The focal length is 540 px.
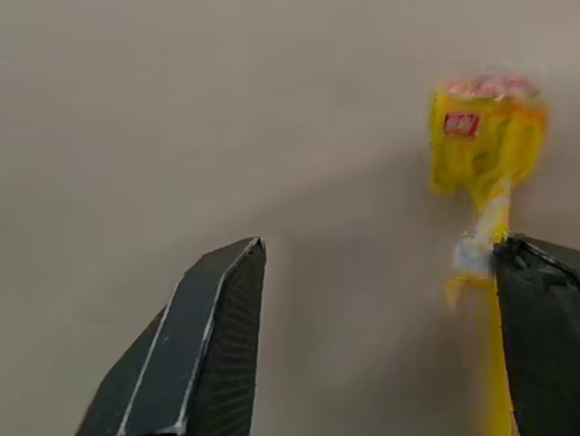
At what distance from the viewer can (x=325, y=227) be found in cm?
11.9

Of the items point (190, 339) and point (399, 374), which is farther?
point (399, 374)

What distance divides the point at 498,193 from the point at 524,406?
1.83 inches

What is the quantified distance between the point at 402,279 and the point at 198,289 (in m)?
0.051

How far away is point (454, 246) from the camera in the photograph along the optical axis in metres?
0.113

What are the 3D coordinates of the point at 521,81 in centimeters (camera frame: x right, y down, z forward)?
(5.1, -3.0, 11.6)

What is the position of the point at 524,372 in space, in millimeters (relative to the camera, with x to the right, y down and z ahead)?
(35, 23, 79)

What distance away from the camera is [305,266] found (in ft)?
0.378

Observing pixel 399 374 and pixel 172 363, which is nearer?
pixel 172 363

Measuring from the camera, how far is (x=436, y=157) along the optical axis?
11.5cm

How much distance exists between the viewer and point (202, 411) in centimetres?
6.3

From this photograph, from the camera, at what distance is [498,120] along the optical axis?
10.7cm

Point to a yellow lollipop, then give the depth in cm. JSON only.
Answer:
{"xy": [487, 145], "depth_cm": 10.9}

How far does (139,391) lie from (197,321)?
0.036ft

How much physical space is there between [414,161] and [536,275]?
5.1 cm

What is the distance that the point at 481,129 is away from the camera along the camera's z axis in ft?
0.355

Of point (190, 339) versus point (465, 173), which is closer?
point (190, 339)

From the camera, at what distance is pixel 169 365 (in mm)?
65
